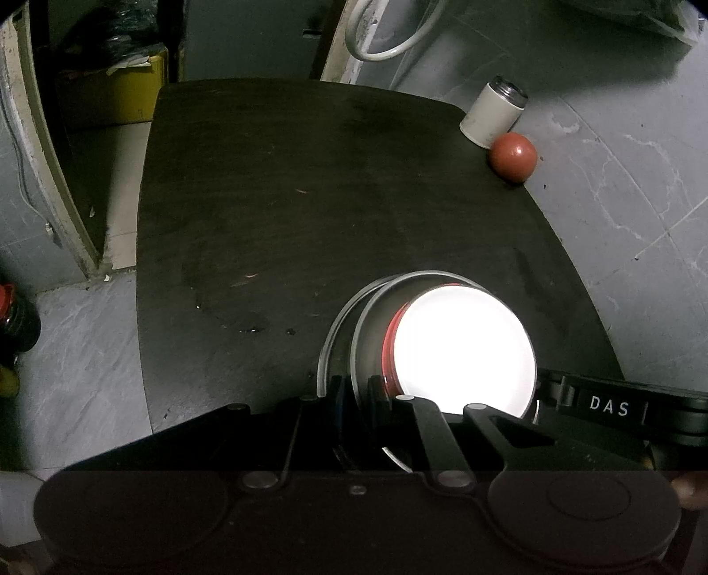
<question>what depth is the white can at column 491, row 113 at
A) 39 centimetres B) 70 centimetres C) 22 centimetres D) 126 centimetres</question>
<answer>A</answer>
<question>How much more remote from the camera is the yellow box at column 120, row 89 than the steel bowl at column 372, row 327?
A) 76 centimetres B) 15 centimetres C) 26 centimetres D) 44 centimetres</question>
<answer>A</answer>
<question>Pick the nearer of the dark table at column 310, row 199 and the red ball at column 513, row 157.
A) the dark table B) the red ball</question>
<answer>A</answer>
